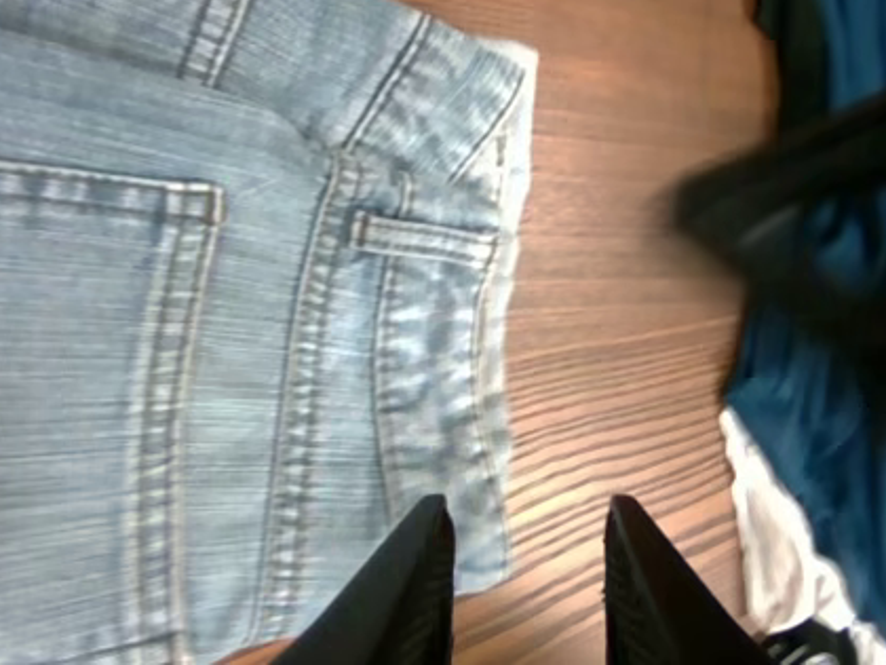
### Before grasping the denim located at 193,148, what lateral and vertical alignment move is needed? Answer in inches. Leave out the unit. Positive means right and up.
-4.2, 0.7

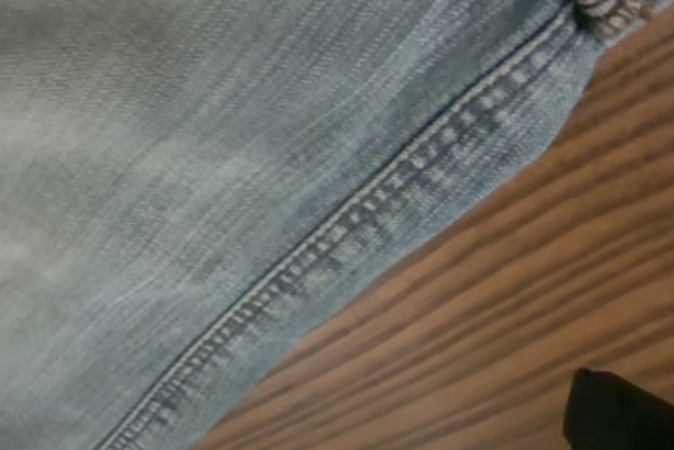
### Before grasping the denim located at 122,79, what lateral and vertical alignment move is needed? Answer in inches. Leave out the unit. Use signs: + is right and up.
-1.3, 1.5

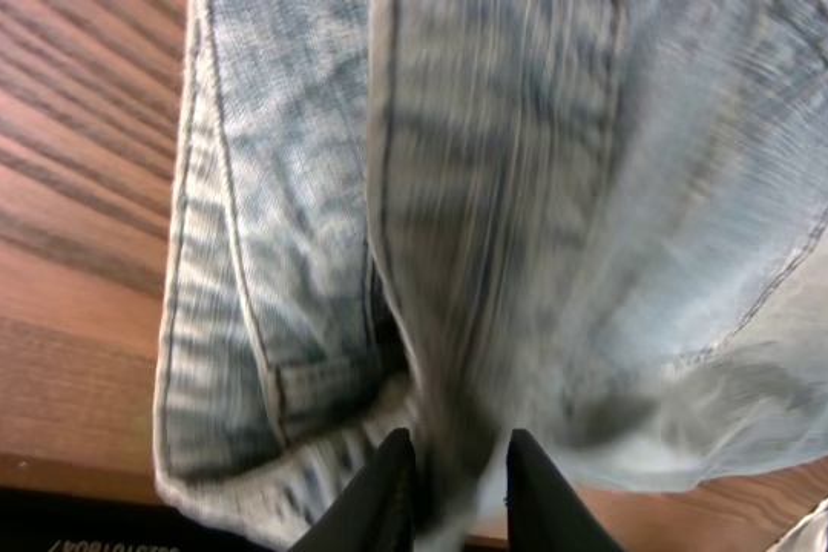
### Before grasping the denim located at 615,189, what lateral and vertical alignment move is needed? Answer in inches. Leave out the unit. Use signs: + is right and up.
2.2, 0.8

